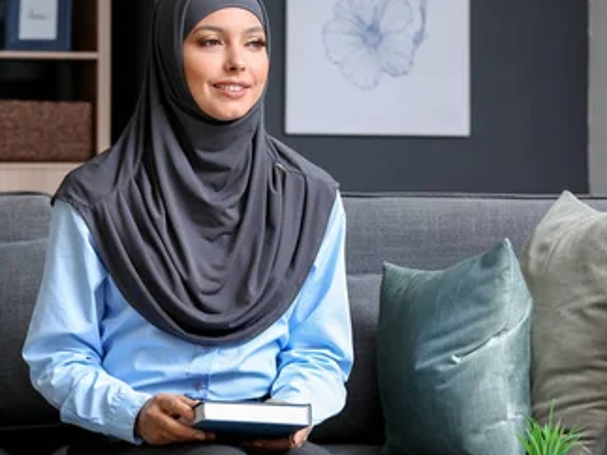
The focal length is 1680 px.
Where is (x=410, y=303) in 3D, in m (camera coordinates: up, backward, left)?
(-0.13, -2.96, -0.19)

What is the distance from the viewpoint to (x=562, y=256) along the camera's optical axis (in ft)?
9.66

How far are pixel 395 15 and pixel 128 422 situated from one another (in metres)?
3.47

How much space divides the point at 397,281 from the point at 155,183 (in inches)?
21.9

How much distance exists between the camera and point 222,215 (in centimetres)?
270

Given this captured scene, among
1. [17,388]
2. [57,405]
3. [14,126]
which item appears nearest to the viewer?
[57,405]

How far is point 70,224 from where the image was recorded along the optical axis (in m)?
2.63

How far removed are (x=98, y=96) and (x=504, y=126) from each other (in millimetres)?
1423

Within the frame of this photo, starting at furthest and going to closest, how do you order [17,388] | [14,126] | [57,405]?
[14,126]
[17,388]
[57,405]

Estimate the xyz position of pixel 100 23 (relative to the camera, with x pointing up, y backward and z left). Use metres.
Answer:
(0.68, -5.58, 0.68)

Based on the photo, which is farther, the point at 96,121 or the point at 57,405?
the point at 96,121

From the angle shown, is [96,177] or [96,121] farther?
[96,121]

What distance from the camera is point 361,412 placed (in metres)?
3.08

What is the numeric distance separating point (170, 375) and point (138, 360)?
0.06 meters

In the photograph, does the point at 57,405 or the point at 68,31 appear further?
the point at 68,31

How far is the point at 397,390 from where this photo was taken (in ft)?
9.60

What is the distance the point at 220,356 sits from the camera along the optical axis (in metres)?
2.64

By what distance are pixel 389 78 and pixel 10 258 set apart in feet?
9.31

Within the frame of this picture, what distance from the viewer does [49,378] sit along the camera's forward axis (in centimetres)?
256

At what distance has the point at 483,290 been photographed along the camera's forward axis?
287cm

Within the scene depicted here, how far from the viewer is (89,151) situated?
570cm

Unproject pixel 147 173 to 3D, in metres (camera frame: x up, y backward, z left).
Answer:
(0.09, -2.72, 0.25)

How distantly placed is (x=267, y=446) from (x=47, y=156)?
330 centimetres
